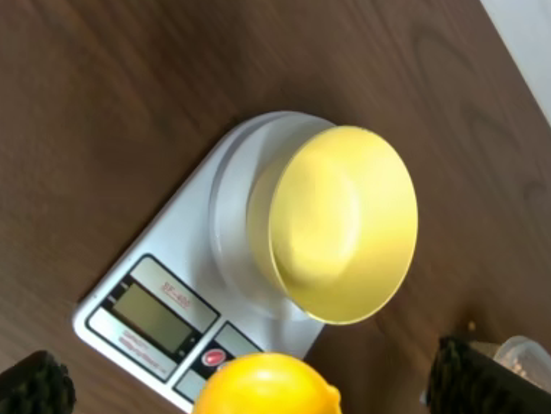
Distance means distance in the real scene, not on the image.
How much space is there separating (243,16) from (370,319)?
0.887 ft

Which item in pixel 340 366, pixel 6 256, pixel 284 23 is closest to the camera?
pixel 6 256

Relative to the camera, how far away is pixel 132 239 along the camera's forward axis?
29.3 cm

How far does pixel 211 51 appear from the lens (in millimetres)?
322

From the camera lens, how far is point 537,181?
1.880 ft

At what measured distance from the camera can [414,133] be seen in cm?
44.4

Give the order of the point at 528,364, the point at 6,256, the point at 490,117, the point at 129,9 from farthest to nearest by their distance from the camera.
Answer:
the point at 490,117 > the point at 528,364 > the point at 129,9 > the point at 6,256

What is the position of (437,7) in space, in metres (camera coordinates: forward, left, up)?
(0.458, -0.154, 0.191)

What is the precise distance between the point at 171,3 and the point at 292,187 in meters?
0.14

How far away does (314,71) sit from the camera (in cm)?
37.4

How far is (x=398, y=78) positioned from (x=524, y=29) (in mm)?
175

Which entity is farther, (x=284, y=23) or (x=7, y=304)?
(x=284, y=23)

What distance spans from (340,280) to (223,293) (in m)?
0.08

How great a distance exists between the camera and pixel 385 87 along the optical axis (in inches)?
16.53

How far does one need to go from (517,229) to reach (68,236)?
1.597ft

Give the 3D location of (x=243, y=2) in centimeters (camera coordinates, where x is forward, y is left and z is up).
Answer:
(33.6, 2.3, 14.6)

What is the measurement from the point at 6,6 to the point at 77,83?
0.174 ft

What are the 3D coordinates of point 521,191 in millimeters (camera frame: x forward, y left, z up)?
(553, -281, 17)

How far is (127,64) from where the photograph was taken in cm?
28.9

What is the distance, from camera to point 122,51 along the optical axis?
0.29 meters

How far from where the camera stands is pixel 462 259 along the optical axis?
49.1 cm
